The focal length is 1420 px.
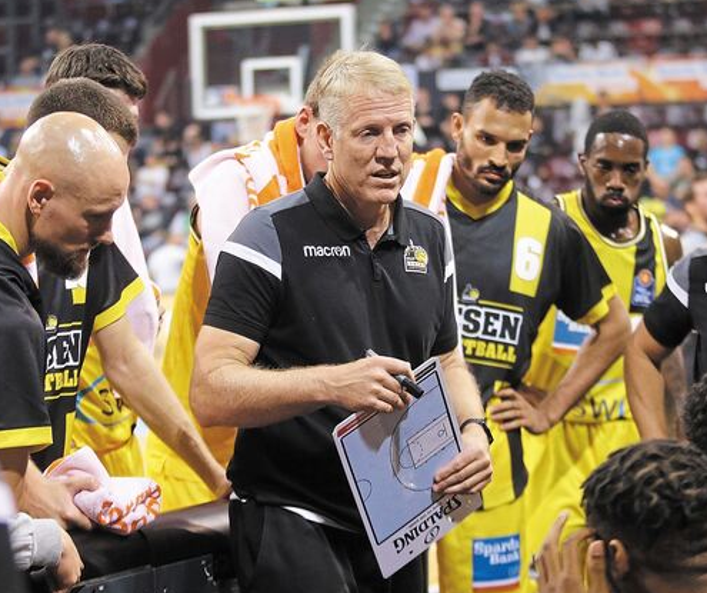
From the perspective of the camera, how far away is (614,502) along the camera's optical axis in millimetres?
2706

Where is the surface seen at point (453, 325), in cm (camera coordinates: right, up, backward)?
(26, -7, -371)

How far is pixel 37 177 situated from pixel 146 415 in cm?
109

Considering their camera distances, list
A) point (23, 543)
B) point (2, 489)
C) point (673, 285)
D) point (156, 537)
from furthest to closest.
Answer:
point (673, 285)
point (156, 537)
point (23, 543)
point (2, 489)

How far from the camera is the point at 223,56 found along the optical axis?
2112 cm

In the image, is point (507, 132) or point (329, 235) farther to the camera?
point (507, 132)

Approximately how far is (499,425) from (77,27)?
61.4 feet

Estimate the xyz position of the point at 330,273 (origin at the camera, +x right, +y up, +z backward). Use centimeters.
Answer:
(-5, 5, -335)

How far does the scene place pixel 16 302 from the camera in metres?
2.99

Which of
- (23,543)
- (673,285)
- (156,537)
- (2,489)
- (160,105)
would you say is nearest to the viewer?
(2,489)

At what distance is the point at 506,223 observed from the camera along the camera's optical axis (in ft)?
18.2

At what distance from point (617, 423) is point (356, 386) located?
3500mm

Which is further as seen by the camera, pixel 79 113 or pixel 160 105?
pixel 160 105

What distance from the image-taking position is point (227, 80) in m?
20.9

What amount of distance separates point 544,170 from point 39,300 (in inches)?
615

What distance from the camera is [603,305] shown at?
5511 mm

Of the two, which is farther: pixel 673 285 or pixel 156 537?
pixel 673 285

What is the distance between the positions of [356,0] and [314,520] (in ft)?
63.0

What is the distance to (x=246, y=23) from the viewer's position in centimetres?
2124

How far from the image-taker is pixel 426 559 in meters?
3.76

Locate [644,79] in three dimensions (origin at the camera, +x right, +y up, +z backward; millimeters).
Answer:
(3864, 2879, -18894)

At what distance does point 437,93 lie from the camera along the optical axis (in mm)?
19242

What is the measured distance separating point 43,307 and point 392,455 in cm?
100
